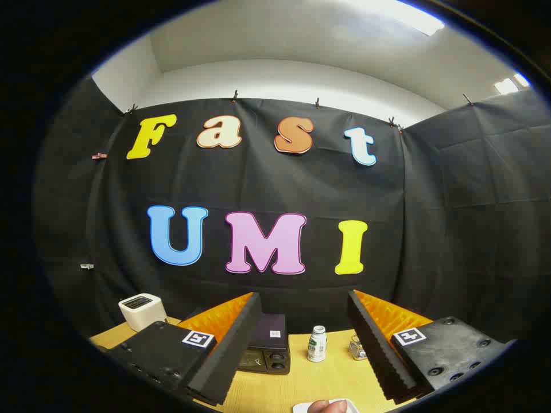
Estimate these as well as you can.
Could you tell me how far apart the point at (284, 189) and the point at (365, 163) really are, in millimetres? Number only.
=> 508
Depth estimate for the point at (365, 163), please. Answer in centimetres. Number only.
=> 96.5
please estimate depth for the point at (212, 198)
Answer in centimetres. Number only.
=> 86.5
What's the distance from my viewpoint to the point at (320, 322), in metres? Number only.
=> 0.755
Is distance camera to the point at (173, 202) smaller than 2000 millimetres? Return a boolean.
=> true
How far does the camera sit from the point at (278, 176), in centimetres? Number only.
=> 90.4
